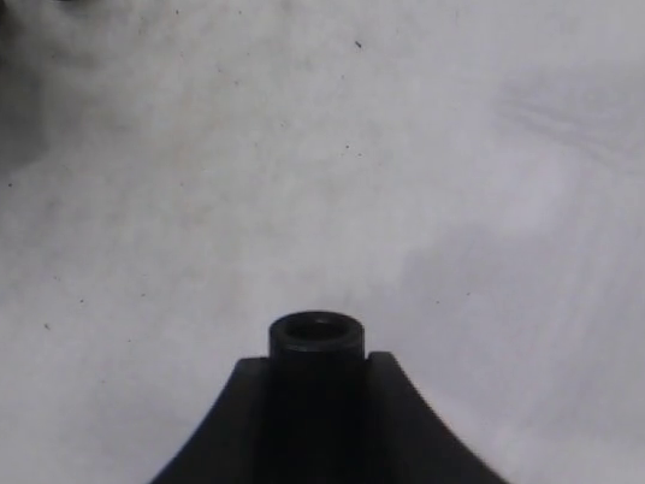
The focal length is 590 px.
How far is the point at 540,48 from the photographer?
224 millimetres

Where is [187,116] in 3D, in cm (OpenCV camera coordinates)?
(-5.1, -4.8, 22.3)

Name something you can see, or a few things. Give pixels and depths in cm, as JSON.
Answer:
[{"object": "sleeve", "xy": [317, 440], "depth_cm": 10.4}]

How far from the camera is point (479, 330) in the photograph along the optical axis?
0.218 meters

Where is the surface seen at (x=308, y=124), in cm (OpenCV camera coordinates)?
(-0.5, -4.5, 22.3)

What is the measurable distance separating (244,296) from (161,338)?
0.112 ft

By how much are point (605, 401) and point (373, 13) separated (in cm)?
16.6

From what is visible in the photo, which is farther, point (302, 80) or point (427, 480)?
point (302, 80)

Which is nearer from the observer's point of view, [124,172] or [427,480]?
[427,480]

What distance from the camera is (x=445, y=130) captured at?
0.223m

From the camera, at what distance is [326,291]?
21.9 centimetres

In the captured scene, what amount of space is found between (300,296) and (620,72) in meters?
0.146

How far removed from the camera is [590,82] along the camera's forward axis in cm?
22.3

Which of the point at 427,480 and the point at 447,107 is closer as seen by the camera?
the point at 427,480

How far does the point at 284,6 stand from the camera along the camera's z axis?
0.225 metres

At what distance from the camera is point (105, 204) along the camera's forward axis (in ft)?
0.724

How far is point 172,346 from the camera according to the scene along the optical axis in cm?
21.8

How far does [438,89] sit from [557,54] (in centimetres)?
4.6
